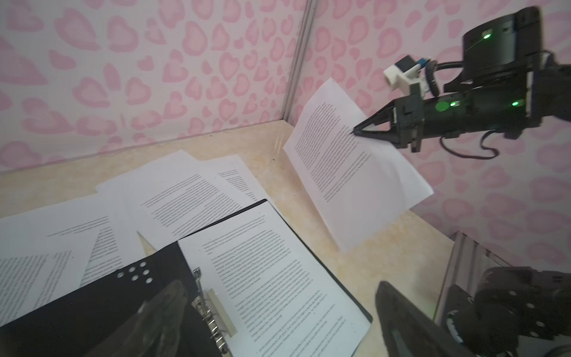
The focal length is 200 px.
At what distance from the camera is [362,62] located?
25.60 inches

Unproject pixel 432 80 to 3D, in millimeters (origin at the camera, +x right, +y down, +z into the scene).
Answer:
(236, -139, 304)

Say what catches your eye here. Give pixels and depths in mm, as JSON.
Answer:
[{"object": "held sheet", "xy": [355, 172], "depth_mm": 378}, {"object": "metal clip", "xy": [213, 327], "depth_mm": 286}]

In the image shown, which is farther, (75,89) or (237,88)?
(237,88)

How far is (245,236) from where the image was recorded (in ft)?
1.32

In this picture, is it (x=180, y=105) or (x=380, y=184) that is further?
(x=180, y=105)

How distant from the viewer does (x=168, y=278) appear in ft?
1.04

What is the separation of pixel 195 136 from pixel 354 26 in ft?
2.01

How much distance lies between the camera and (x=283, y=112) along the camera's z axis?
897mm

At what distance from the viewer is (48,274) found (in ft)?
0.94

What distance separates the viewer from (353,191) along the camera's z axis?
38.4 centimetres

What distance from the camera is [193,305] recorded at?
0.986ft

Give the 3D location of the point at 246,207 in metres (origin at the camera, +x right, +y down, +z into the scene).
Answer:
(-0.074, 0.063, 0.466)

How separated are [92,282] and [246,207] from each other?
0.900 ft

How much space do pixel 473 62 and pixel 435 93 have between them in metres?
0.05

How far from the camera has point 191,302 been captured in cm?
30.3

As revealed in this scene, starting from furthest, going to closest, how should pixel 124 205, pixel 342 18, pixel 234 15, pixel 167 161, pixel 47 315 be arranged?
pixel 342 18 → pixel 234 15 → pixel 167 161 → pixel 124 205 → pixel 47 315

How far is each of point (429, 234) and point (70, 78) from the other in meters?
0.91
